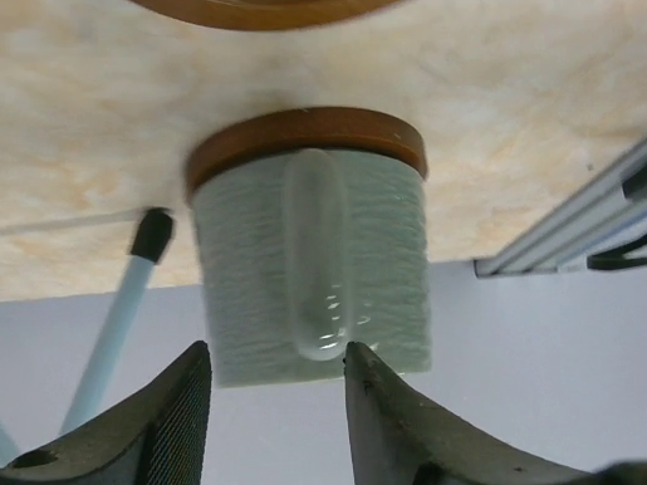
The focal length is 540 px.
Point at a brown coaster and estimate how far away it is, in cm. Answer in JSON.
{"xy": [308, 131], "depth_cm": 19.4}
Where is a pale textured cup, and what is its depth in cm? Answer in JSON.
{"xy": [310, 267], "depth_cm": 18.3}
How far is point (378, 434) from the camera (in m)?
0.10
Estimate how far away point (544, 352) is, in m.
0.48
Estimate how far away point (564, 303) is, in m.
0.49
